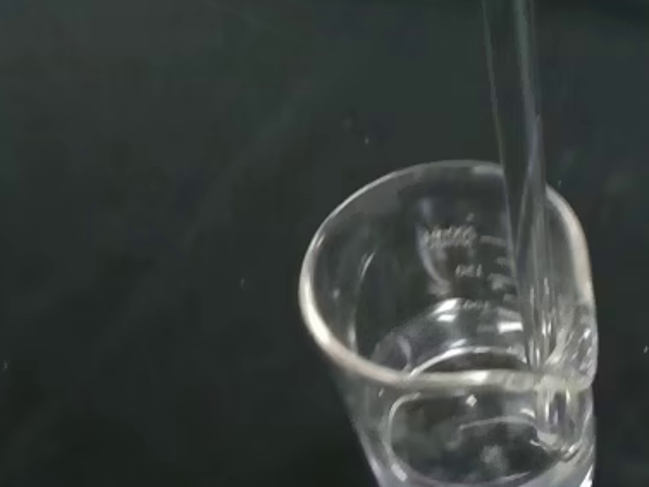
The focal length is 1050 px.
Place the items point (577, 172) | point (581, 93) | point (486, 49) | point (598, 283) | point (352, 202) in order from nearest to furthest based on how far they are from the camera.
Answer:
point (352, 202) < point (598, 283) < point (577, 172) < point (581, 93) < point (486, 49)

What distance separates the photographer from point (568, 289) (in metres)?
0.242

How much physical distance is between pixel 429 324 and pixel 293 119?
0.495 ft

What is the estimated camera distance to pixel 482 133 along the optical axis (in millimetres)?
401

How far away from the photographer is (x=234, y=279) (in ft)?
1.258

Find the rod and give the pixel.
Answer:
(508,93)

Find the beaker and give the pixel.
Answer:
[453, 353]

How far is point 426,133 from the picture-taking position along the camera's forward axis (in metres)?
0.408

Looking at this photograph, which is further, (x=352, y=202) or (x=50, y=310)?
(x=50, y=310)

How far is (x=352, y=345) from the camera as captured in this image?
27.6 cm

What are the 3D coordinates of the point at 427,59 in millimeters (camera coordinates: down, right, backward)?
(-76, 43, -434)

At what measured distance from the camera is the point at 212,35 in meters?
0.477

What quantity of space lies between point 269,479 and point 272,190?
4.85 inches

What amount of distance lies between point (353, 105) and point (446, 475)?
202 millimetres

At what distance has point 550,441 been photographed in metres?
0.261

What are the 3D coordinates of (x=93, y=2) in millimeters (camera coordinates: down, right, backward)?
(-118, -112, -514)

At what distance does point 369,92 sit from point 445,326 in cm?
15.0

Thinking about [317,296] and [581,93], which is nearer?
[317,296]

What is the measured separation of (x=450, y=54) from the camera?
0.432 m
